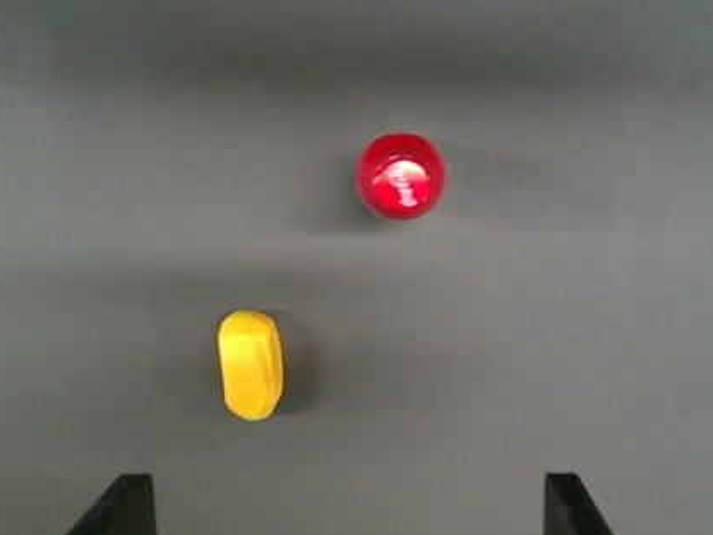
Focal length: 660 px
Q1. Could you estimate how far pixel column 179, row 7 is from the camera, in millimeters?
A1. 473 millimeters

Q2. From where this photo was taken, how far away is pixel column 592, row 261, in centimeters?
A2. 49.1 centimeters

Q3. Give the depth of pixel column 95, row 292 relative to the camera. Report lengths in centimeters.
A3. 51.5 centimeters

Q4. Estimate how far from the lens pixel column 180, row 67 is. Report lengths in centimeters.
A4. 48.0 centimeters

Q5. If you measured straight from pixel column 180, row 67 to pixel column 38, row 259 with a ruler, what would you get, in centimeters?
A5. 18.3 centimeters

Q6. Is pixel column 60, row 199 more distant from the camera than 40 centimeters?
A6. Yes

